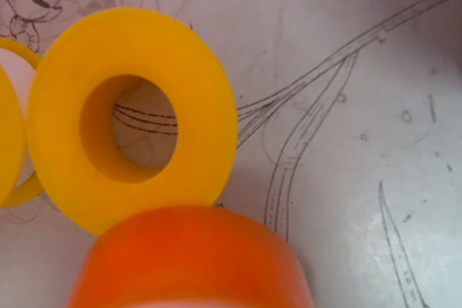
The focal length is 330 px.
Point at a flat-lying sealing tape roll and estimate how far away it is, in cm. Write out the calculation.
Pixel: (125, 45)
Endpoints: (29, 141), (230, 88)
Apparent span = √((230 - 29)² + (141 - 88)²) = 208 px
Actual span ≈ 5.8 cm
Distance = focal length · actual span / apparent span = 330 · 5.8 / 208 = 9.2 cm
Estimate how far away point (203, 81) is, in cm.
8.5
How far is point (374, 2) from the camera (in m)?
0.10
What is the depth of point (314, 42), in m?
0.10
